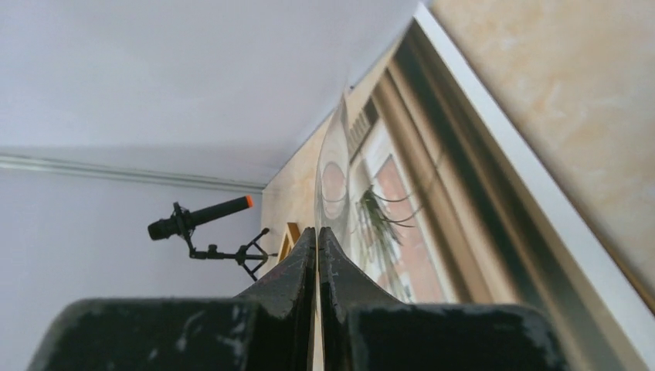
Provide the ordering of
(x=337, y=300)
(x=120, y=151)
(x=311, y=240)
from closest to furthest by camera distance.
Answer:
1. (x=337, y=300)
2. (x=311, y=240)
3. (x=120, y=151)

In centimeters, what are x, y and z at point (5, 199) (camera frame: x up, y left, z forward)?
(-3.0, 85.2, 87.1)

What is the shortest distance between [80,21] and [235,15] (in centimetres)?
20.5

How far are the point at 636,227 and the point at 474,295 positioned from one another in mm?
114

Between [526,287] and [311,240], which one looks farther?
[526,287]

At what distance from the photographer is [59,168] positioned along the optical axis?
0.92 m

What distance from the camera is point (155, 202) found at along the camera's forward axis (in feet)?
3.30

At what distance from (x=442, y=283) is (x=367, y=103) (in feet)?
0.86

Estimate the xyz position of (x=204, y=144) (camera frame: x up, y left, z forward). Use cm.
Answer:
(10.6, 30.0, 80.8)

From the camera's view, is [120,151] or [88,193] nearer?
[120,151]

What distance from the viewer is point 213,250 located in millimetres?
813

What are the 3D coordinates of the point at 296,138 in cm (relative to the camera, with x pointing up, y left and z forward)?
(11.2, 7.0, 76.4)

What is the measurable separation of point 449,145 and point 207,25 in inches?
13.53

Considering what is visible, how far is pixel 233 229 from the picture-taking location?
1072mm

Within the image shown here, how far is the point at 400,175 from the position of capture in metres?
0.36

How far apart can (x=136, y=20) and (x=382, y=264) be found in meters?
0.43

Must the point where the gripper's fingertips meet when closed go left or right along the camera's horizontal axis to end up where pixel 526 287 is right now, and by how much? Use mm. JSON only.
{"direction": "right", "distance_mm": 132}

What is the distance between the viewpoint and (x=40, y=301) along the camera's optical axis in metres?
0.84

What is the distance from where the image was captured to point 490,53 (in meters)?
0.27

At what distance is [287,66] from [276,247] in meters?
0.48

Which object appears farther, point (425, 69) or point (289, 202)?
point (289, 202)

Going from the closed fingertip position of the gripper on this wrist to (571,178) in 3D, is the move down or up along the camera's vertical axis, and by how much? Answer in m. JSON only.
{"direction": "up", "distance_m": 0.026}

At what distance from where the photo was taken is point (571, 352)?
0.18 meters

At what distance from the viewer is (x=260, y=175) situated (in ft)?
3.39

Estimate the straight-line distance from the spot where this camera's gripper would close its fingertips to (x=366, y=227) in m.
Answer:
0.28

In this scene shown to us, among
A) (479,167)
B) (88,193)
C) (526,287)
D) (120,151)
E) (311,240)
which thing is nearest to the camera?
(311,240)

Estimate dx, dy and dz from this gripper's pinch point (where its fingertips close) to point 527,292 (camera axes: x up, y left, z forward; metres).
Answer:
(-0.047, -0.132, 0.064)
